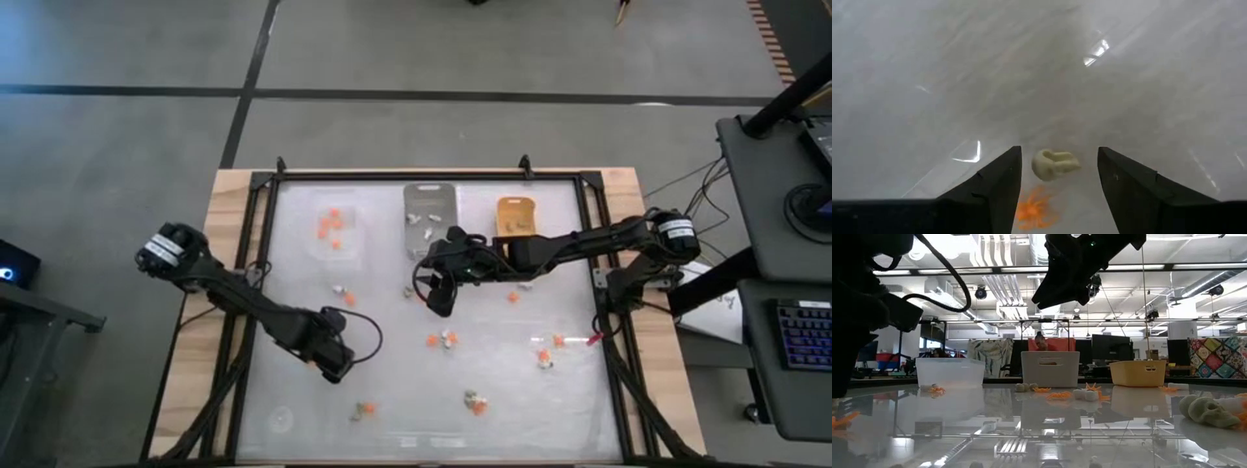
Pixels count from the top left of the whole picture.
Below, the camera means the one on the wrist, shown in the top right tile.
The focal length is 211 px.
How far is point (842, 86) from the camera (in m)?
0.110
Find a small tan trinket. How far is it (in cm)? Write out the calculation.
Location: (1054, 164)
Opposite edges: (1033, 171), (1073, 154)
Size in pixels = √((1073 − 1033)² + (171 − 154)²) = 43 px
Physical size ≈ 2.4 cm
Depth = focal length × physical size / size in pixels = 211 × 2.4 / 43 = 11.8 cm
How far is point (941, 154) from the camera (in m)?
0.121
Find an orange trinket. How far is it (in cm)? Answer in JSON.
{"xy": [1034, 209], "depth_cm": 13.0}
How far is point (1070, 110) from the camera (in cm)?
10.9
